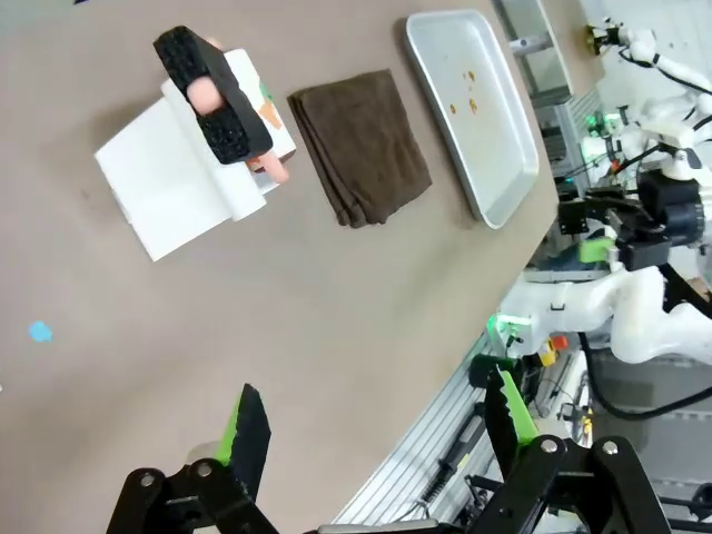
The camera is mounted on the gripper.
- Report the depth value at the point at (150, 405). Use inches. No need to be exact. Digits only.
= 11
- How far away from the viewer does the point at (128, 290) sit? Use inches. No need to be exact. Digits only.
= 11
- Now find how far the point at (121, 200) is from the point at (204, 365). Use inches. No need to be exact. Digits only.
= 6
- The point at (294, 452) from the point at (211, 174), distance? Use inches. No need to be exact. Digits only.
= 11
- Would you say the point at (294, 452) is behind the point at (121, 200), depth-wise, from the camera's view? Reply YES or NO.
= YES
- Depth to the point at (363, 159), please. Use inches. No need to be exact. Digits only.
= 18
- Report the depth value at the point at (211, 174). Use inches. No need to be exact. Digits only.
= 10
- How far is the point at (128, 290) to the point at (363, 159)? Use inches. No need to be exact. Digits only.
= 11
